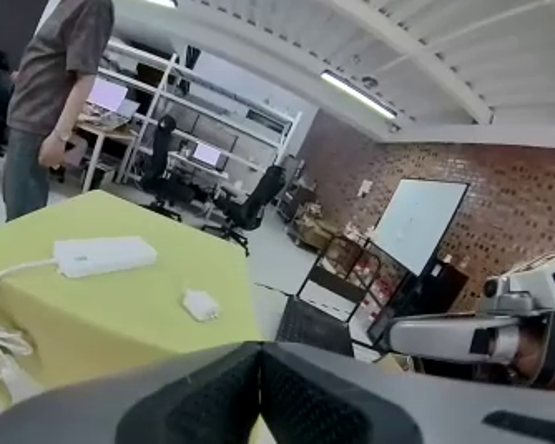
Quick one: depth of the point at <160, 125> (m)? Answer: 2.26m
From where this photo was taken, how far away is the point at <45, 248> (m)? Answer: 0.39m
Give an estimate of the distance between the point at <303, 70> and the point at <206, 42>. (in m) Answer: 1.59m
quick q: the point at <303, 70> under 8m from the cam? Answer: yes
